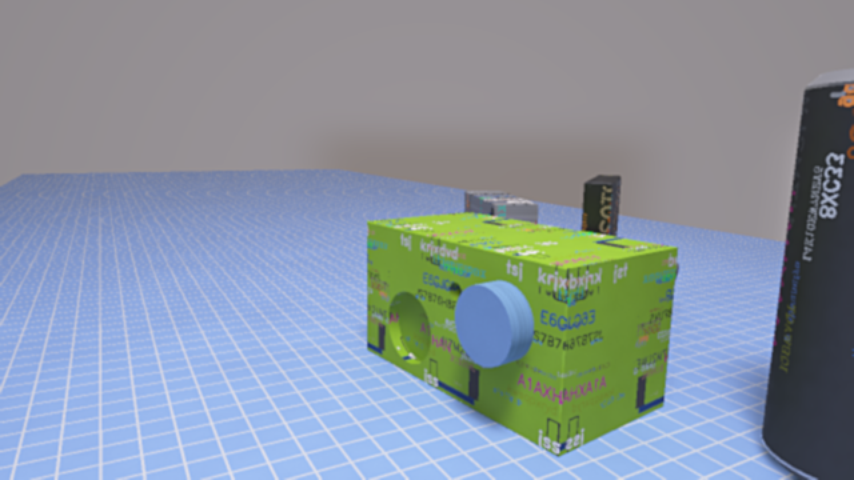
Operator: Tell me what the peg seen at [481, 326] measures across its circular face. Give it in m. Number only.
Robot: 0.031
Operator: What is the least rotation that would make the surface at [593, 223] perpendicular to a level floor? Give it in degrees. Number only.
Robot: 0
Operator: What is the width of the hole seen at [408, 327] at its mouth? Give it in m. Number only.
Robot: 0.035
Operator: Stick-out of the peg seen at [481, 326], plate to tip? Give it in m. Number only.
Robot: 0.011
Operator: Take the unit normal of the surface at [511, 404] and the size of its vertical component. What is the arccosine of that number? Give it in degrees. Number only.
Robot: 90
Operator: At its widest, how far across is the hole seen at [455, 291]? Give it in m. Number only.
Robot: 0.008
